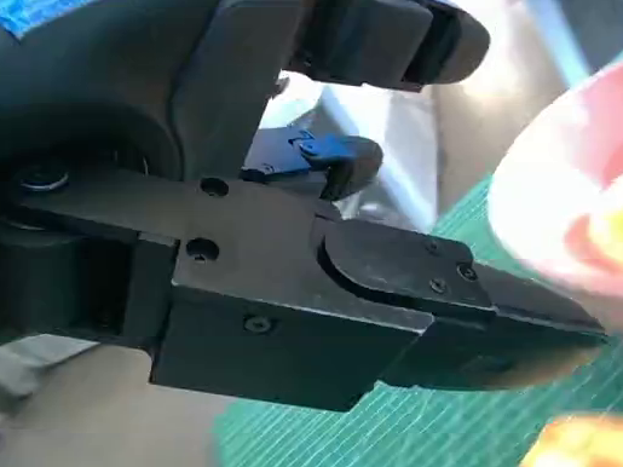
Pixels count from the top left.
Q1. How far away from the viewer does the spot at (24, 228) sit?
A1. 55 mm.

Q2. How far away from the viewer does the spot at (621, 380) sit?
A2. 254 mm.

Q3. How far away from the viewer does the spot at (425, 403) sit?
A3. 323 mm.

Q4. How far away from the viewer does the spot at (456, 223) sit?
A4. 461 mm.

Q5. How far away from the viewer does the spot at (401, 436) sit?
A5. 317 mm.

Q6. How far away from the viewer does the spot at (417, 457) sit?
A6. 296 mm.

